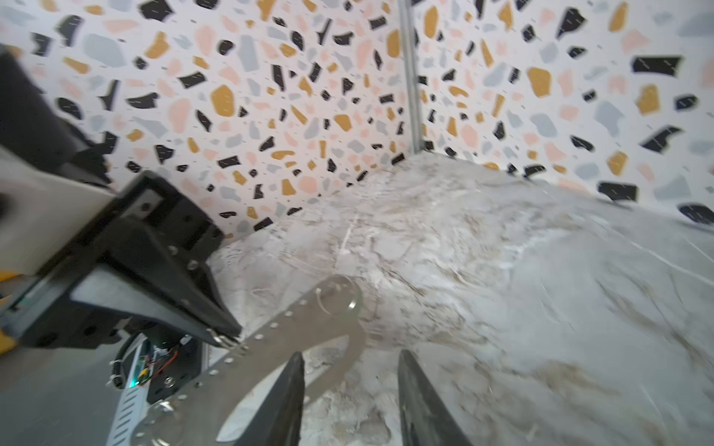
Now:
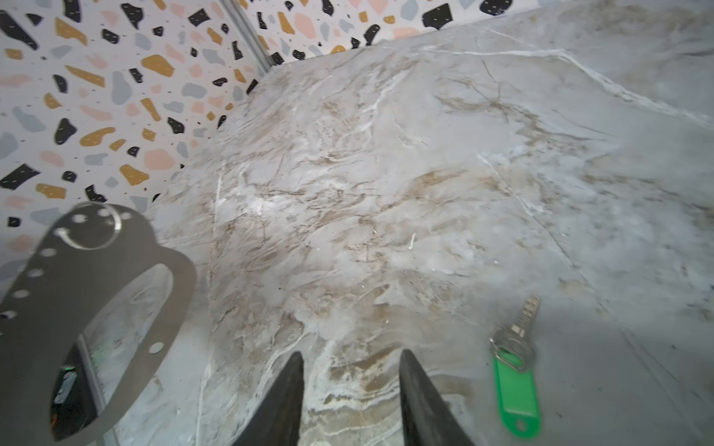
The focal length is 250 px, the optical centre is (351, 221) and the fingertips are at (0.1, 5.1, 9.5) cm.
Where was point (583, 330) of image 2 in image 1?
out of view
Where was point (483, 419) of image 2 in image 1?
out of view
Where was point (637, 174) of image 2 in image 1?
out of view
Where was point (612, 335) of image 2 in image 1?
out of view
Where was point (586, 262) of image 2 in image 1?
out of view
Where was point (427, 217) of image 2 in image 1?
[556, 417]
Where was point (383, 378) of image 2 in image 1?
out of view
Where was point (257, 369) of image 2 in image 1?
[336, 444]
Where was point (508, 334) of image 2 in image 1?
out of view
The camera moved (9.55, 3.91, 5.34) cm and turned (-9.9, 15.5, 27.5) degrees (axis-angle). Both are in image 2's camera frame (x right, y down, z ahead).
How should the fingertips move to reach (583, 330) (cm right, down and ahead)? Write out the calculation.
Same point in image 1: out of view, so can't triangulate
Depth by eye: about 16.4 cm
Right of the camera: about 15.2 cm
Down from the camera: about 6.7 cm
Offset = (right, down, depth) - fingertips = (15.2, 6.7, 16.4) - (0.1, 5.1, 9.5) = (15.1, 1.6, 6.9) cm
Between the fingers? no
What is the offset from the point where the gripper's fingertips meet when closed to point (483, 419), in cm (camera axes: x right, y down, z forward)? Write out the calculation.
Same point in image 1: out of view, so can't triangulate
Depth by eye: about 16.1 cm
Right of the camera: about 8.5 cm
Down from the camera: about 11.9 cm
Offset = (right, down, depth) - fingertips = (8.5, 11.9, 16.1) - (0.1, 5.1, 9.5) = (8.4, 6.8, 6.6) cm
Between the fingers? no
